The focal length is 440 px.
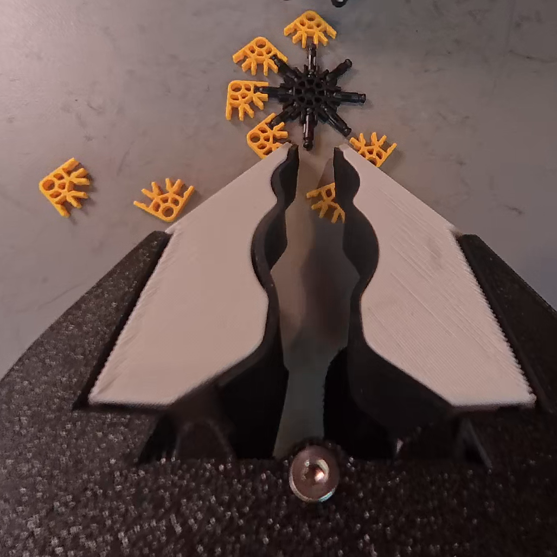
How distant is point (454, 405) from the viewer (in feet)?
0.215

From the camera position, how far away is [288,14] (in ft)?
0.510

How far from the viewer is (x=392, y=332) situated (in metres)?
0.076

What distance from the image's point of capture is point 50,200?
0.487 feet

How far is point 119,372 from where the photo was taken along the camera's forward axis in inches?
2.93

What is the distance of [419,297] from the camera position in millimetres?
81

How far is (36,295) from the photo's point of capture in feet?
0.495

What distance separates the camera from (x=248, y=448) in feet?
0.480

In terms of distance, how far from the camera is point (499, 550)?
50 mm
